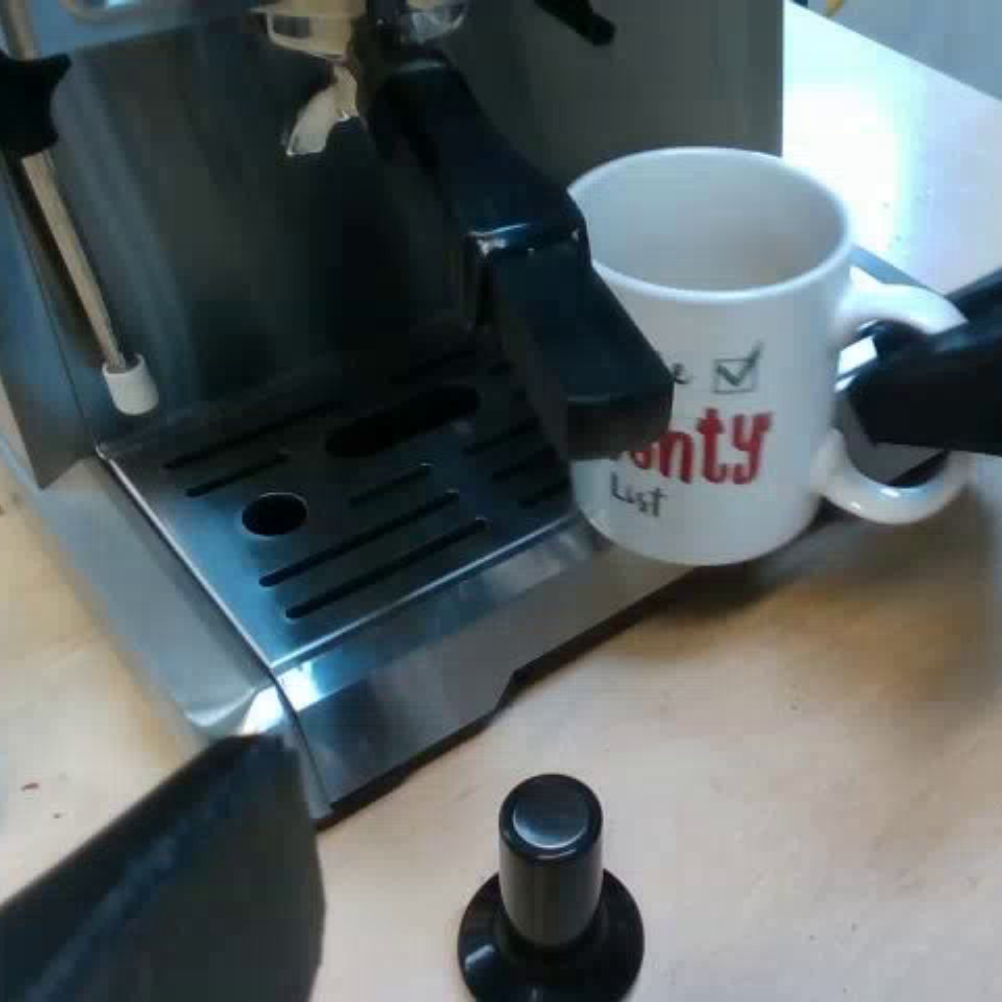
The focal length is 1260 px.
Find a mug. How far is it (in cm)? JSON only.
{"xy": [706, 314], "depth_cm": 30.9}
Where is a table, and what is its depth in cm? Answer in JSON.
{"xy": [873, 710], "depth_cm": 41.1}
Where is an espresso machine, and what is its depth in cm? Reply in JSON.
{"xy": [205, 209], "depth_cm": 37.0}
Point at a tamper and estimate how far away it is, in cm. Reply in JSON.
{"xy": [550, 867], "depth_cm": 29.0}
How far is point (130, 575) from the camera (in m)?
0.365
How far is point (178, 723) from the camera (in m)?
0.346
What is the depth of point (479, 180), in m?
0.252
